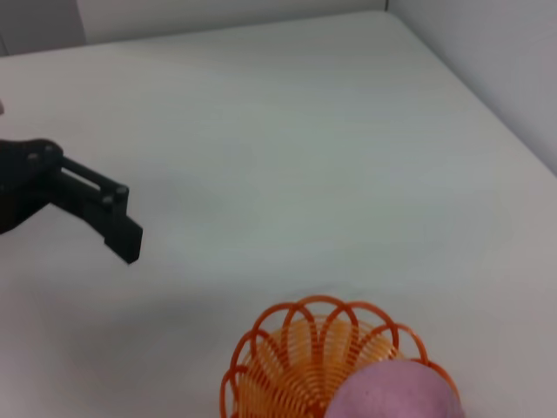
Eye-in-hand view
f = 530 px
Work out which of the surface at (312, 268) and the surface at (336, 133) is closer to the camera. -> The surface at (312, 268).
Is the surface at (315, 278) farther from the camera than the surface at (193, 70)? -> No.
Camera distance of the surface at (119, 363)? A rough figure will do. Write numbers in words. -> Thirteen inches.
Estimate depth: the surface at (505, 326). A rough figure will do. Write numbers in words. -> Fourteen inches.
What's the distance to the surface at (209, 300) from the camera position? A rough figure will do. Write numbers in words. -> Fifteen inches.
